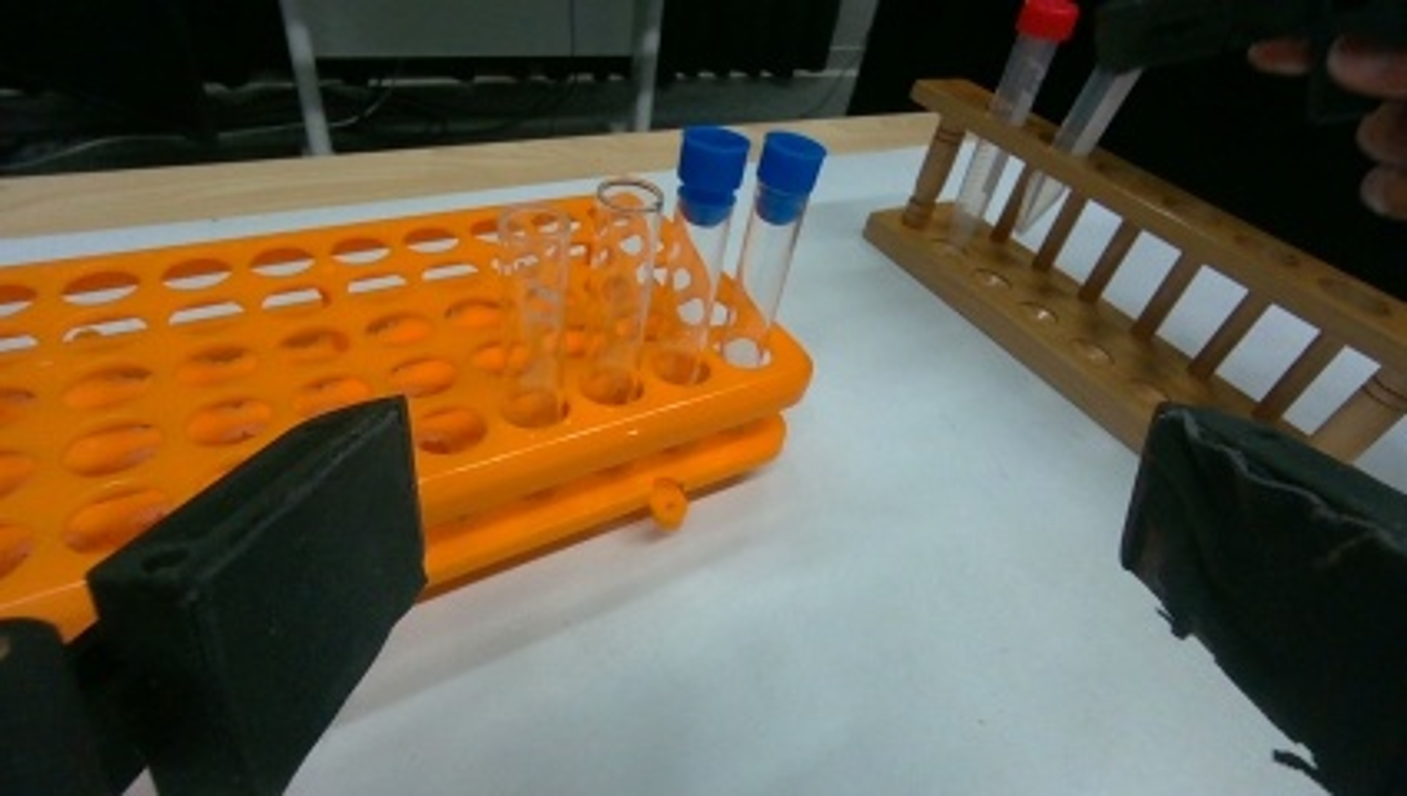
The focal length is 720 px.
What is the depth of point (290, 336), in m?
0.196
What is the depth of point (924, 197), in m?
0.372
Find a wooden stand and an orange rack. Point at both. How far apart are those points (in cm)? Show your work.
Wooden stand: at (1096, 353), depth ≈ 32.3 cm
Orange rack: at (184, 346), depth ≈ 18.6 cm
Difference across the image ≈ 31.2 cm
Depth difference = 32.3 - 18.6 = 13.7 cm
Distance = sqrt(difference across the image^2 + depth difference^2) = sqrt(31.2^2 + 13.7^2) = 34.1 cm
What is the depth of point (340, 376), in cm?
18.8
